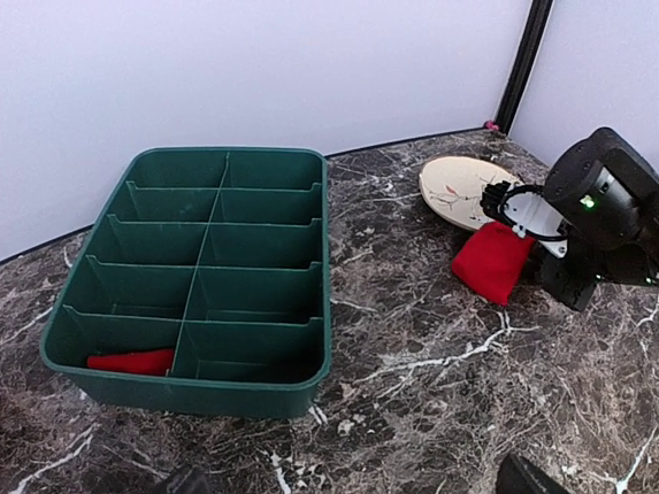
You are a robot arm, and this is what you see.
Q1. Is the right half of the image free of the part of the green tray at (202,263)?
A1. yes

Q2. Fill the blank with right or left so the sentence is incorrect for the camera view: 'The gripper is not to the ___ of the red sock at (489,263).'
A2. left

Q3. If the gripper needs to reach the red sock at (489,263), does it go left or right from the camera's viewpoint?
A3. right

